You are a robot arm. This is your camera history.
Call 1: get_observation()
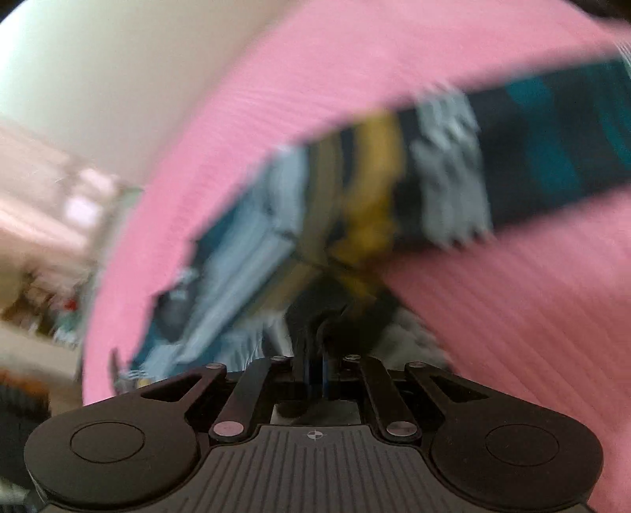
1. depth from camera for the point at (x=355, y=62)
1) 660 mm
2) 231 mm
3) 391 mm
2
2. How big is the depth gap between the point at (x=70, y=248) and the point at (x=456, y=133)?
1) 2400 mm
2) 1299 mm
2
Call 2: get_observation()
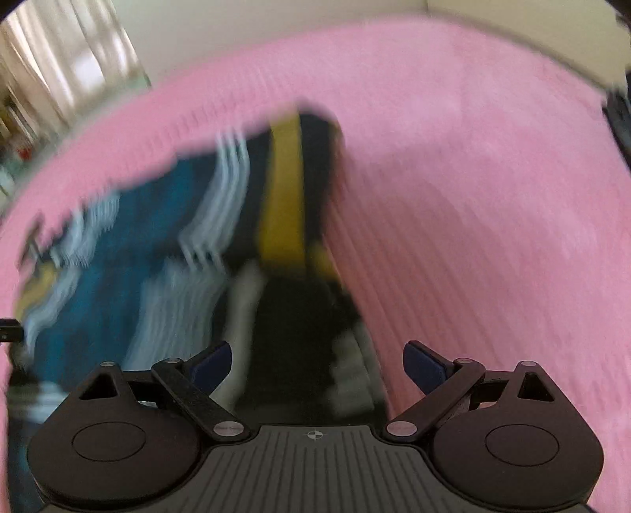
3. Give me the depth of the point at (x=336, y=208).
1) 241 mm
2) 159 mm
1
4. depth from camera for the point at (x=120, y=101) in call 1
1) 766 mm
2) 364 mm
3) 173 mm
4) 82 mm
1
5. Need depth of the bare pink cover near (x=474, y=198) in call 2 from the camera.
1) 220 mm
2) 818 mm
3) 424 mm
1
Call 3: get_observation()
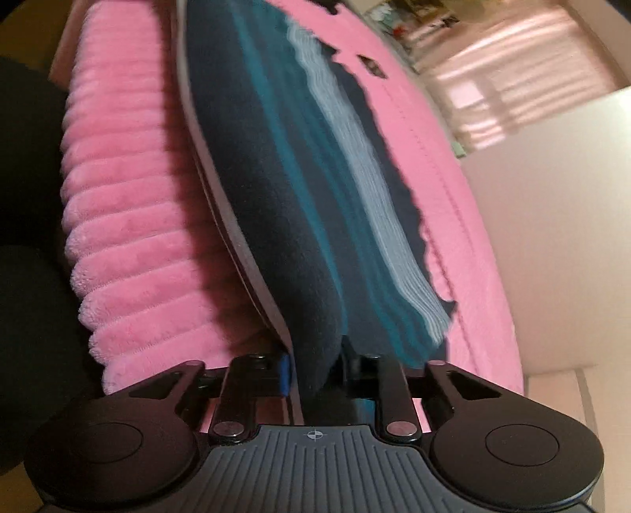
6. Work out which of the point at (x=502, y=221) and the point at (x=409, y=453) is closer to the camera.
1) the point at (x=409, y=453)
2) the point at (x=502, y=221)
1
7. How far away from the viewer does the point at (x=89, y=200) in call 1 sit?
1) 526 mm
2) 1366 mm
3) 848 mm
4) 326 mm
2
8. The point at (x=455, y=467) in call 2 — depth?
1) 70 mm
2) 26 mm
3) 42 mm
3
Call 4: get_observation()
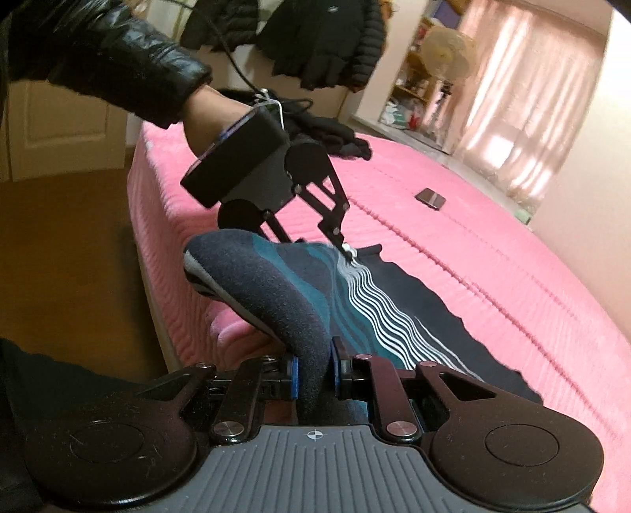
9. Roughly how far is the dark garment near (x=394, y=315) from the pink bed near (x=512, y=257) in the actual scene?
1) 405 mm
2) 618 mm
2
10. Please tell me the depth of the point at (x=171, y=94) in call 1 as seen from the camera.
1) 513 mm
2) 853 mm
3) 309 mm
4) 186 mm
2
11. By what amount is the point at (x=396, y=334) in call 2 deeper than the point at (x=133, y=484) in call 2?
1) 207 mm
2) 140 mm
2
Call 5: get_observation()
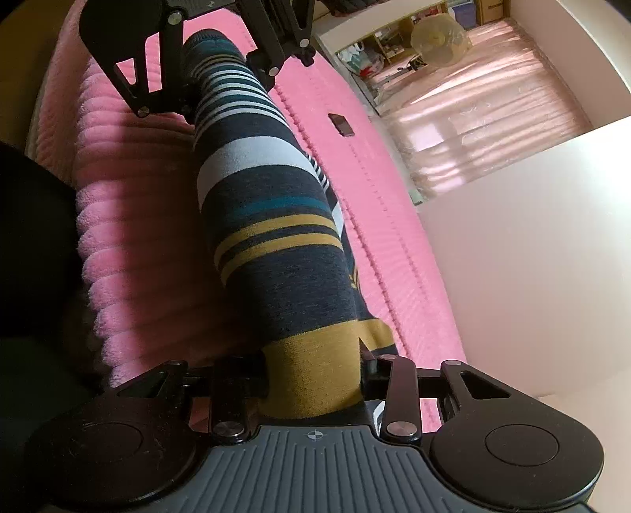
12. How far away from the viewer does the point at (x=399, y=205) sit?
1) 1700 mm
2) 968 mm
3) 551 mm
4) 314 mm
2
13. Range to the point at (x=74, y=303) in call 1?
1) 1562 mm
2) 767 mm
1
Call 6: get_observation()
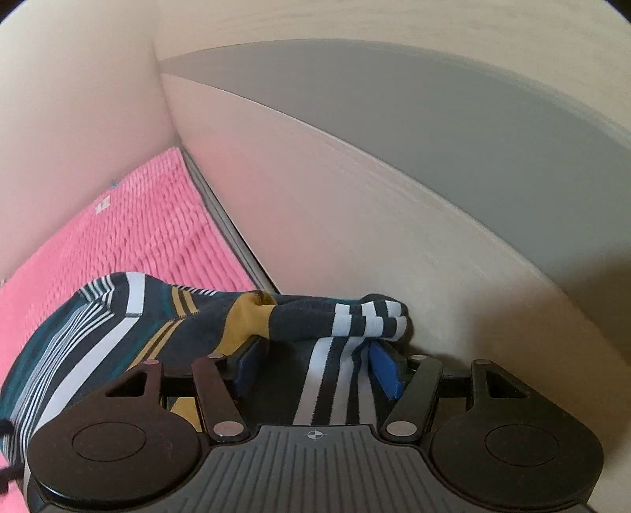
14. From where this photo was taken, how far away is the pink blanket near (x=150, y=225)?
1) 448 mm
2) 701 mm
2
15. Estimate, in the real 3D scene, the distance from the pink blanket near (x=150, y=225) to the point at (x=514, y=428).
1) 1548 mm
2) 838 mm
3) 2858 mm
2
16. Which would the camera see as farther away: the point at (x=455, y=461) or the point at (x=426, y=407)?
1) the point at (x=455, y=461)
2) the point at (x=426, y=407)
2
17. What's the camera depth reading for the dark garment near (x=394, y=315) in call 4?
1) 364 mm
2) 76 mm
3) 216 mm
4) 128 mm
1
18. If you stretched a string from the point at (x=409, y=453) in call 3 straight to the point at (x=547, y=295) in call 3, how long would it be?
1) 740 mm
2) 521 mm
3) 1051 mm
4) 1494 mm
4
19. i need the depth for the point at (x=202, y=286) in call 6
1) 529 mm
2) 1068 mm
1
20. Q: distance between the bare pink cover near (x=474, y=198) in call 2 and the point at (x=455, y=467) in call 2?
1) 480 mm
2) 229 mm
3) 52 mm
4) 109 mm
2
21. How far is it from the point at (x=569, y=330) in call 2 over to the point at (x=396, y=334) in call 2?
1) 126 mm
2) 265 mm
1
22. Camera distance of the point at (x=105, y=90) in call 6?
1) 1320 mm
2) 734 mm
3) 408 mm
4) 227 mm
2
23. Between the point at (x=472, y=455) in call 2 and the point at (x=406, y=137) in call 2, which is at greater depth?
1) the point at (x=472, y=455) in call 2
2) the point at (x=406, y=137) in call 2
2
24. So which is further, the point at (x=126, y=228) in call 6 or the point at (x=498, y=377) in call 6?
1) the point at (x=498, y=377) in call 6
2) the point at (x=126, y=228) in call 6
2
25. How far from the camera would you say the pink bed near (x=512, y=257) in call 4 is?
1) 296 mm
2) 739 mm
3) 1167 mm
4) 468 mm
2
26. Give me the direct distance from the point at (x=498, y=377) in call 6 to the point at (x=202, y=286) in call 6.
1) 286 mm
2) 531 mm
2
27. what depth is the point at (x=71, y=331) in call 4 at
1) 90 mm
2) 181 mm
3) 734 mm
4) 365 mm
3
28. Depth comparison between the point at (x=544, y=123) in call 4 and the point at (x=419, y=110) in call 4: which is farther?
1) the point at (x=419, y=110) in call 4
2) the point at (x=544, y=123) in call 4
1
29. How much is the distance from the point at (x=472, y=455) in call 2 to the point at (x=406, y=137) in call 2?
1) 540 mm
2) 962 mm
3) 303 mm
3
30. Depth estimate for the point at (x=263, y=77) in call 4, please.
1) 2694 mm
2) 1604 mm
2
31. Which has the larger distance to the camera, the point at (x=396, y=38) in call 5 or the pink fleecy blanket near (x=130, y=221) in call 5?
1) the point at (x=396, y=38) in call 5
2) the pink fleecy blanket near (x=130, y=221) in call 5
1
